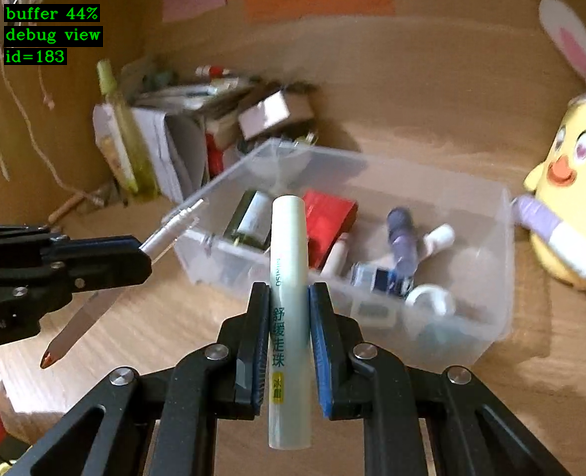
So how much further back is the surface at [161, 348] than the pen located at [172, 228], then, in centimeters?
The extra depth of the surface at [161, 348] over the pen located at [172, 228] is 7.9 centimetres.
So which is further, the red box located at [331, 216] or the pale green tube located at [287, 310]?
Ranking the red box located at [331, 216] and the pale green tube located at [287, 310] by depth, the farther comes out as the red box.
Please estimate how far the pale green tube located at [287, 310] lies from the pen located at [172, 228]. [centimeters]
The segment joining the pale green tube located at [287, 310] and the pen located at [172, 228] has a length of 8.0 centimetres.
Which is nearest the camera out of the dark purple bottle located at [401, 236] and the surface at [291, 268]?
Of the dark purple bottle located at [401, 236] and the surface at [291, 268], the camera is closer to the surface at [291, 268].
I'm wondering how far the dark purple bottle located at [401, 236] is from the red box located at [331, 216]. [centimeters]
The distance separating the red box located at [331, 216] and the dark purple bottle located at [401, 236] is roughly 7.5 centimetres.
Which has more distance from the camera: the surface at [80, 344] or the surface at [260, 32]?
Of the surface at [260, 32] and the surface at [80, 344], the one sitting further away is the surface at [260, 32].
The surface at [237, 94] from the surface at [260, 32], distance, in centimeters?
In the real scene, the surface at [237, 94] and the surface at [260, 32] are separated by 10.5 centimetres, point to point.
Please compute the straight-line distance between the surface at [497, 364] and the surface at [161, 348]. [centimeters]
The straight-line distance between the surface at [497, 364] and the surface at [161, 348] is 27.0 centimetres.
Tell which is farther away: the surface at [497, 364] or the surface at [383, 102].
Comparing how far the surface at [497, 364] and the surface at [383, 102] are from the camera, the farther is the surface at [383, 102].
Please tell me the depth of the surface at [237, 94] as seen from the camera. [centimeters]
Relative to the camera, the surface at [237, 94] sits at a depth of 35.5 centimetres.
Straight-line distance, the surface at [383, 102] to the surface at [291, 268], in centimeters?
Taking depth into account, the surface at [383, 102] and the surface at [291, 268] are 30.6 centimetres apart.
